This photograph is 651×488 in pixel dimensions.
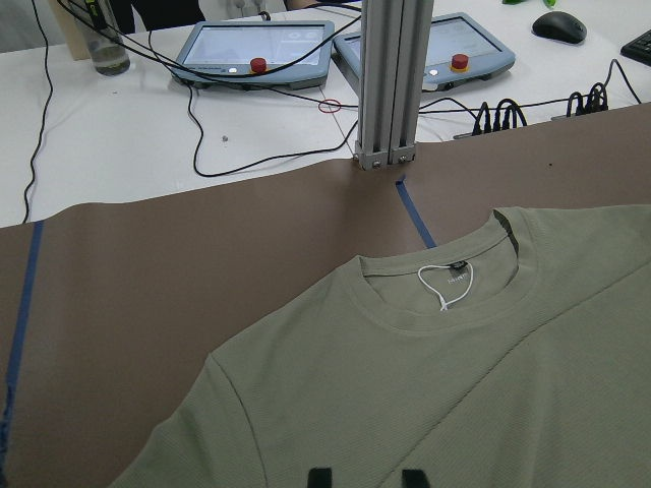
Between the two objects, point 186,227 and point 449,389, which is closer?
point 449,389

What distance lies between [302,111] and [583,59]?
569mm

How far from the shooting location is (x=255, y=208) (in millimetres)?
526

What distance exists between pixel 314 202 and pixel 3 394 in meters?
0.338

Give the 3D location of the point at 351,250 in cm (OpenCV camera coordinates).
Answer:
(2.5, 0.8, 48.3)

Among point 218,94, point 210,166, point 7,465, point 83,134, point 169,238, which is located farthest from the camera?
point 218,94

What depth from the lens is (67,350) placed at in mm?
414

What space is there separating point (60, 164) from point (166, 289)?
44.0 centimetres

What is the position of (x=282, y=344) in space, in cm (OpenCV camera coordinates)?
(-3.9, 8.9, 41.1)

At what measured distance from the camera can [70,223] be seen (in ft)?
1.699

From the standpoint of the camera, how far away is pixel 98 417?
0.374 metres

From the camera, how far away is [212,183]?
71.7cm

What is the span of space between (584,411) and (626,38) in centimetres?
93.3

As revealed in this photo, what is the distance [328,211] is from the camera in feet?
1.706

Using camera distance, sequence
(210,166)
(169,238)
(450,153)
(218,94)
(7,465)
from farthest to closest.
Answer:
(218,94), (210,166), (450,153), (169,238), (7,465)

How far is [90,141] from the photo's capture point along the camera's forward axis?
794mm

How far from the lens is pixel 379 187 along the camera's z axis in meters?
0.543

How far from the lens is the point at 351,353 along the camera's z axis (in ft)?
1.325

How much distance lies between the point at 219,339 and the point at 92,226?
8.36 inches

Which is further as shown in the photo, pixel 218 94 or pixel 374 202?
pixel 218 94

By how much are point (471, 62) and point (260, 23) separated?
0.462 m

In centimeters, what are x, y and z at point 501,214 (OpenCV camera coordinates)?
(18.7, -3.1, 50.2)

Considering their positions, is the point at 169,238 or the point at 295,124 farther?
the point at 295,124
